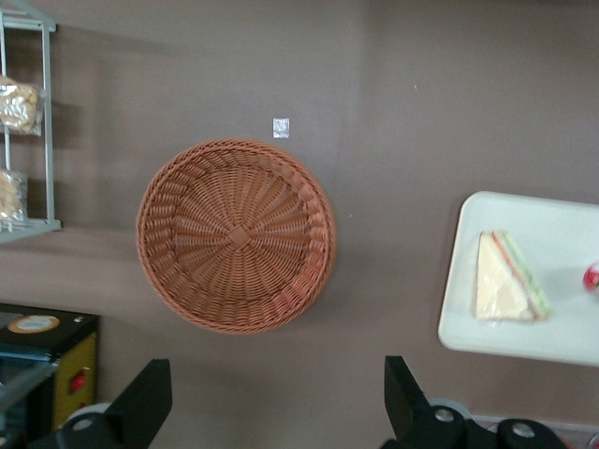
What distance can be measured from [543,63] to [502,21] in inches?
3.53

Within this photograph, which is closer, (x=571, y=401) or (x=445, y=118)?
(x=445, y=118)

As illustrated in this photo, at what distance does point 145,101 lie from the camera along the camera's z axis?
561 mm

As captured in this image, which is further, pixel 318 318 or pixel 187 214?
pixel 318 318

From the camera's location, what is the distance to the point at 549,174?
57.6 cm

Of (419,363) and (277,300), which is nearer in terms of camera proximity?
(277,300)

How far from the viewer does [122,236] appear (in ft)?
1.943

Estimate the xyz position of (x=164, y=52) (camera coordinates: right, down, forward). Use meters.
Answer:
(-0.211, -0.270, 0.550)

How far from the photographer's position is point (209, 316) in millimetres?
562

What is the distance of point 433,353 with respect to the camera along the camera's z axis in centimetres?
62.2

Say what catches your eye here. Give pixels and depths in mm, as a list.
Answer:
- cream tray (524,337): 615 mm
- round reddish-brown wicker basket (236,234): 574 mm
- wrapped triangular sandwich (505,280): 599 mm

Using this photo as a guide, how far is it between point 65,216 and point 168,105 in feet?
0.814

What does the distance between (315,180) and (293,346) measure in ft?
0.952

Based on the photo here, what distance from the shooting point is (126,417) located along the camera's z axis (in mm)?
111

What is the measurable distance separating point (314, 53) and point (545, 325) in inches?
23.17

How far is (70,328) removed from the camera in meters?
0.549

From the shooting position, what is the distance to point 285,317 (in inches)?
21.69

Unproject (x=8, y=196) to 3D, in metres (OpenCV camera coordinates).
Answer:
(-0.390, -0.044, 0.479)
